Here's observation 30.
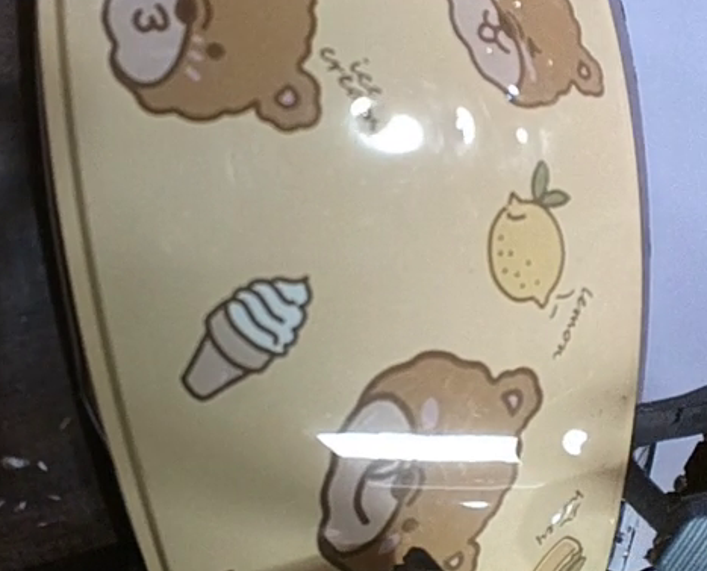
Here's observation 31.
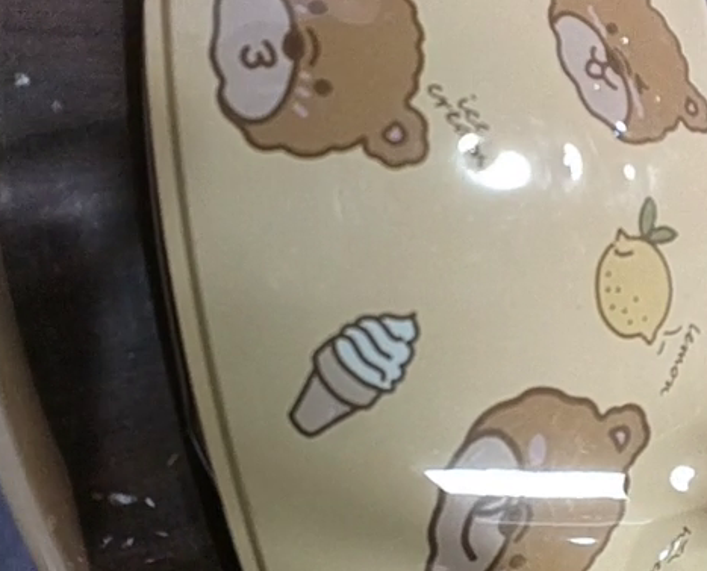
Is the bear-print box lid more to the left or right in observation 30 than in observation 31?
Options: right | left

left

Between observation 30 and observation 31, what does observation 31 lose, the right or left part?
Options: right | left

right

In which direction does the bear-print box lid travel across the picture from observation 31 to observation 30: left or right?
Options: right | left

left

